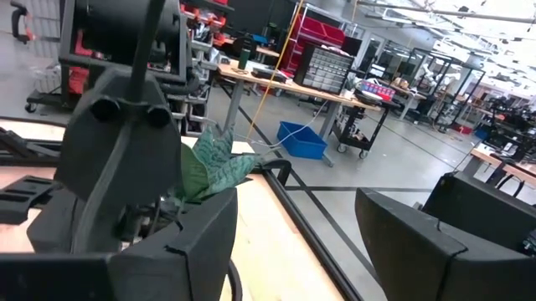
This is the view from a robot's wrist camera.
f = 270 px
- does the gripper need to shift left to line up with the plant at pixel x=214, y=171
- Yes.
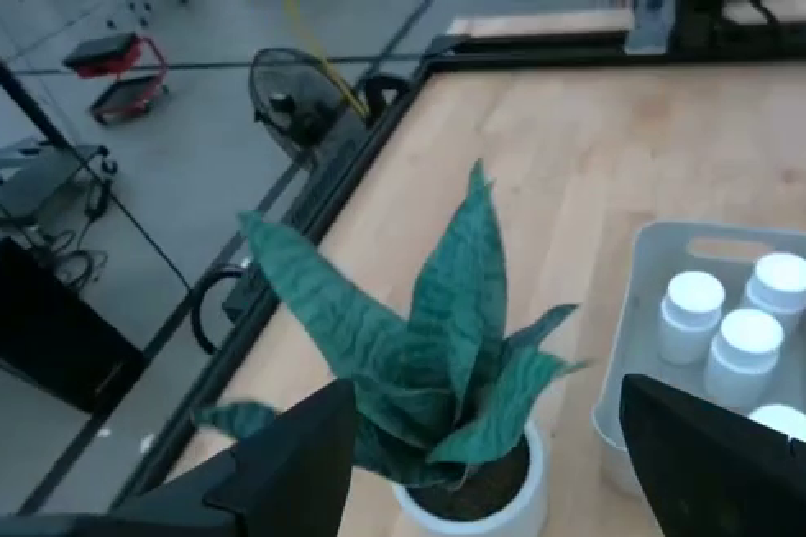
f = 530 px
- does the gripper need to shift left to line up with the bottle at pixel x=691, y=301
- No.
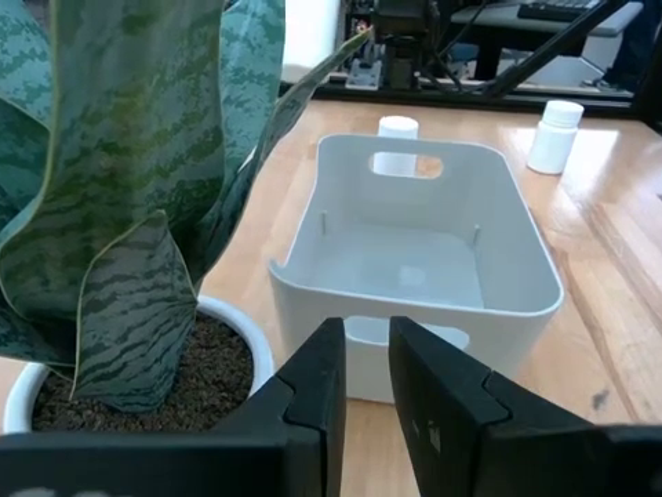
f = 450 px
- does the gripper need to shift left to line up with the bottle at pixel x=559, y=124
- No.
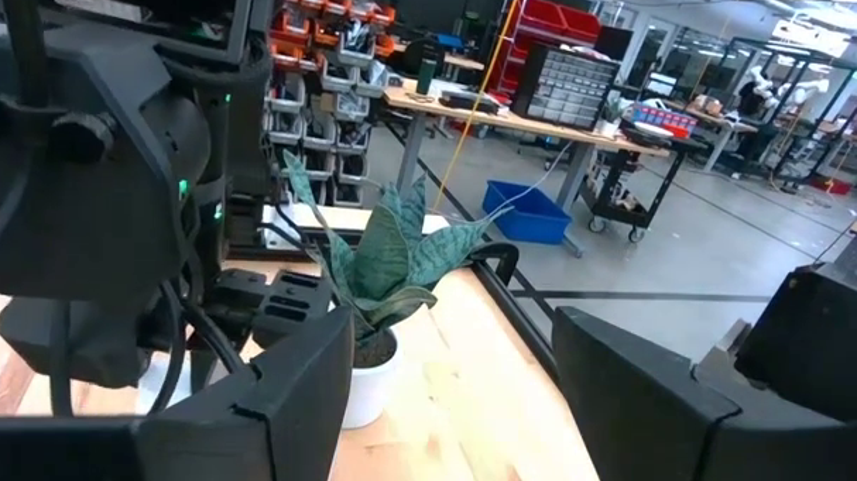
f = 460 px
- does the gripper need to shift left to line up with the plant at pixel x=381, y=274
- Yes.
